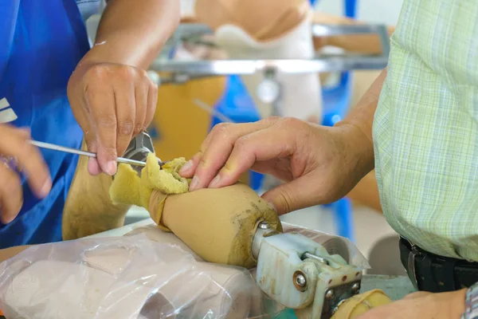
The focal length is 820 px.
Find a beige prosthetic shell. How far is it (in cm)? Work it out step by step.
Pixel: (197, 211)
Opposite edges: (115, 178), (280, 230)
Size in the image = √((280 - 115)² + (230 - 178)²) = 173 px
True size ≈ 17.2 cm
Depth = focal length × true size / size in the image = 820 × 17.2 / 173 = 81.5 cm
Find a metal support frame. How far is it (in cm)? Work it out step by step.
Pixel: (274, 64)
Opposite edges: (152, 64), (389, 50)
Size in the image = √((389 - 152)² + (64 - 50)²) = 237 px
True size ≈ 48.8 cm
Depth = focal length × true size / size in the image = 820 × 48.8 / 237 = 168.8 cm
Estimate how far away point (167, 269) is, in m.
0.767
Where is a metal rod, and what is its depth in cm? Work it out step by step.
Pixel: (82, 152)
Opposite edges: (29, 142), (145, 164)
Size in the image = √((145 - 29)² + (164 - 142)²) = 118 px
True size ≈ 12.1 cm
Depth = focal length × true size / size in the image = 820 × 12.1 / 118 = 84.1 cm
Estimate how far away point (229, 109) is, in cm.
184.4
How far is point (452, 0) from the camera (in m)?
0.674
